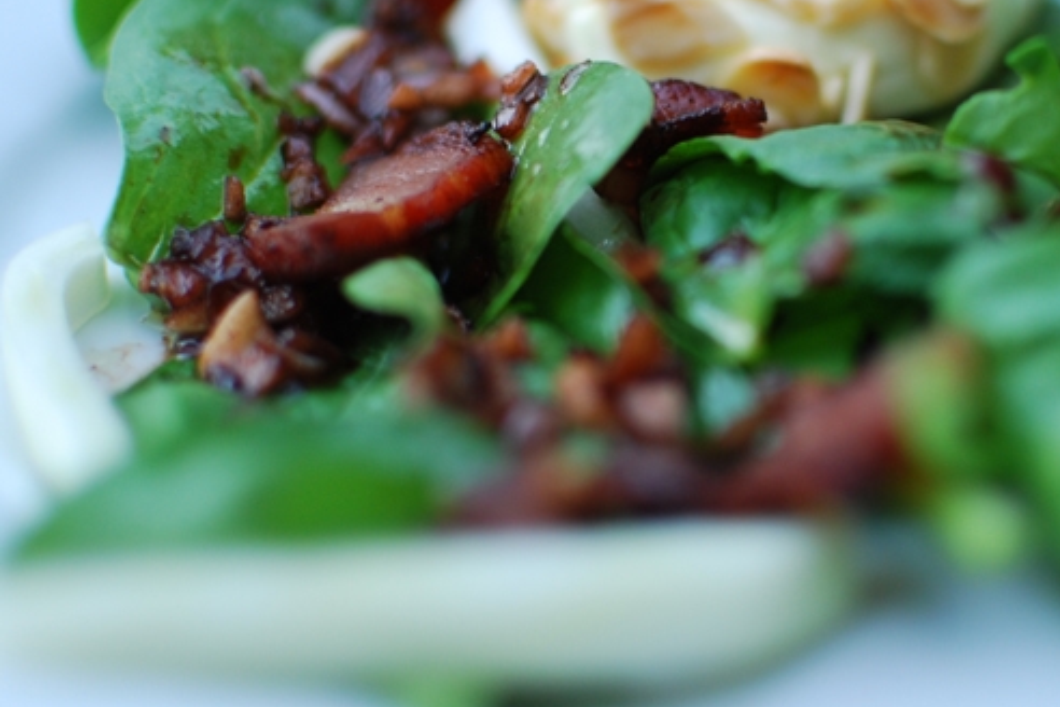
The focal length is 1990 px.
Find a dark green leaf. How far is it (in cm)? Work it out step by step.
Location: (272, 488)
Edge pixels: (22, 544), (492, 453)
Size in the image = sqrt((492 - 22)^2 + (544 - 453)^2) = 479 px
Actual size ≈ 3.4 cm
Depth = focal length * actual size / size in the image = 1990 * 3.4 / 479 = 14.1 cm
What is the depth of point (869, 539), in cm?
15.1
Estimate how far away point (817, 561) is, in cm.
14.5
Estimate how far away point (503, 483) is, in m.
0.143
